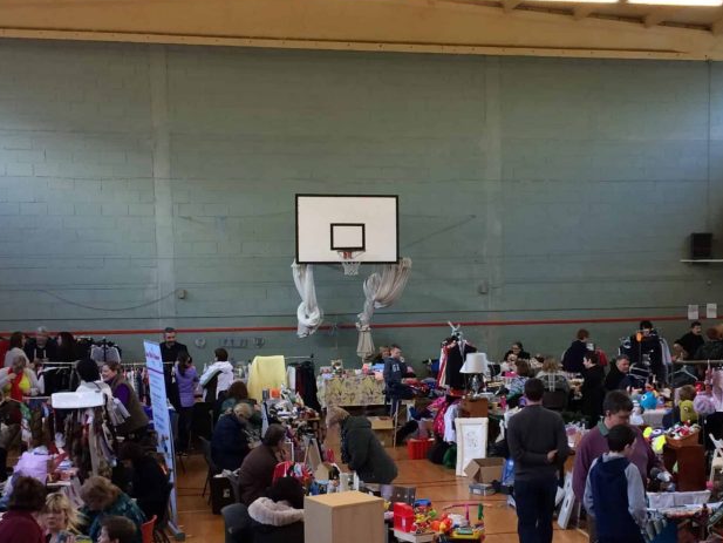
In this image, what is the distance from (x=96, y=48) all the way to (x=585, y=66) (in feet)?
25.7

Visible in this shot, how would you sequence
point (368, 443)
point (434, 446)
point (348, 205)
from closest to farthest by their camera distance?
point (368, 443), point (434, 446), point (348, 205)

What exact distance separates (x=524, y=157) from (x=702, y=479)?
30.2ft

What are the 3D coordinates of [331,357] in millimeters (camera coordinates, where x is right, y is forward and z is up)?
(-486, 16738, -1396)

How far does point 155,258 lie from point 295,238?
217 centimetres

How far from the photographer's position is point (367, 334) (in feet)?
51.1

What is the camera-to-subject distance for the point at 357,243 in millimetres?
15726

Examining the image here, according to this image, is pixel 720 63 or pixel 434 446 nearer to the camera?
pixel 434 446

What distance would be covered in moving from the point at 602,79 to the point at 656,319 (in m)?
4.23

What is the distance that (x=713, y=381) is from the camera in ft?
40.7

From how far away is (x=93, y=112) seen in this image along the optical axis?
16.2 m

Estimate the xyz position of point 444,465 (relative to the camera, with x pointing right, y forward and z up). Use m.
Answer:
(1.00, 12.15, -2.32)

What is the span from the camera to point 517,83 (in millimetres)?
17195

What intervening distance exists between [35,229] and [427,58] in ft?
21.8

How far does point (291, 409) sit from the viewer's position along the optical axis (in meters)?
10.6

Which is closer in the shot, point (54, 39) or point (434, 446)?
point (434, 446)

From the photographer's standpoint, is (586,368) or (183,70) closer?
(586,368)

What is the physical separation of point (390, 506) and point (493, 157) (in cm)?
1134

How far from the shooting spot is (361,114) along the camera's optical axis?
1682 cm

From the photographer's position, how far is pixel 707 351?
51.8ft

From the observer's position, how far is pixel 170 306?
1631cm

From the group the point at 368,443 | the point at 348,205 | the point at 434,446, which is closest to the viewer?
the point at 368,443

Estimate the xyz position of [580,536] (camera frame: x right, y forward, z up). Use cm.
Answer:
(197, 897, -238)
